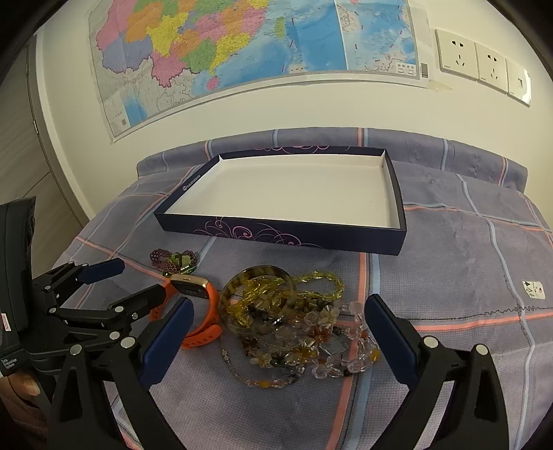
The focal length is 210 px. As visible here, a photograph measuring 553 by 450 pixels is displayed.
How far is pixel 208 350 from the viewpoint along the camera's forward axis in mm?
140

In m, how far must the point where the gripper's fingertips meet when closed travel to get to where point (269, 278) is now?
0.04

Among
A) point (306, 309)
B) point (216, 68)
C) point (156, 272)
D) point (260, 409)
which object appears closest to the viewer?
point (260, 409)

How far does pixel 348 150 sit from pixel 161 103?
0.48 m

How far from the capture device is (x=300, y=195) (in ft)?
0.87

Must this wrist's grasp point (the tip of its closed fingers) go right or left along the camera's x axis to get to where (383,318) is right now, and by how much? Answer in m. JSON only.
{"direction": "right", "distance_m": 0.048}

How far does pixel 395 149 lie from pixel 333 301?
318 millimetres

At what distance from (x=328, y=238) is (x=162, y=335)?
0.15 m

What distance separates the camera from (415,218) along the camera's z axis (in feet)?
0.66

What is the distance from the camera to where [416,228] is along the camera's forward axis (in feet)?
0.62

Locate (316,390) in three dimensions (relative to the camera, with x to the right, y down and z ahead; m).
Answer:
(0.025, 0.096, 0.107)

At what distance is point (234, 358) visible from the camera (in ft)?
0.44

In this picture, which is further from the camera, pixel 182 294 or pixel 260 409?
pixel 182 294

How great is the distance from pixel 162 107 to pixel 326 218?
52.2 centimetres

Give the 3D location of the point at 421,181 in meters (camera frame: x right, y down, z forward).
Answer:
(0.205, -0.082, 0.244)

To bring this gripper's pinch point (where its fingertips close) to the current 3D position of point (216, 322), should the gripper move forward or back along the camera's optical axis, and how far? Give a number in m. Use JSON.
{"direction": "forward", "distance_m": 0.019}

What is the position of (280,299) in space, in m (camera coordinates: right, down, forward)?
(0.002, 0.044, 0.151)

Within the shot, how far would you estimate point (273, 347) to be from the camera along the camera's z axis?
12.7cm

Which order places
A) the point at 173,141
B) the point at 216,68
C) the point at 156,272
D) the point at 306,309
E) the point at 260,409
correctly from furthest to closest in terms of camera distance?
the point at 173,141
the point at 216,68
the point at 156,272
the point at 306,309
the point at 260,409

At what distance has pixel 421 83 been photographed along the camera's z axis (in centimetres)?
23.1

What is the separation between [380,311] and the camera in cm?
8.9

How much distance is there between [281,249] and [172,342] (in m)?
0.14

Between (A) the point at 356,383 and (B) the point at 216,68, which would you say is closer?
(A) the point at 356,383

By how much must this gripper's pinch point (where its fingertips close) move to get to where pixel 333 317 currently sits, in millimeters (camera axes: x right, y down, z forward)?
(35, 14, -1)

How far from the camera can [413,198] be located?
0.23 metres

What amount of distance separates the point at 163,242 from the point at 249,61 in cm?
36.6

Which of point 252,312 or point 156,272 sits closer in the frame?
point 252,312
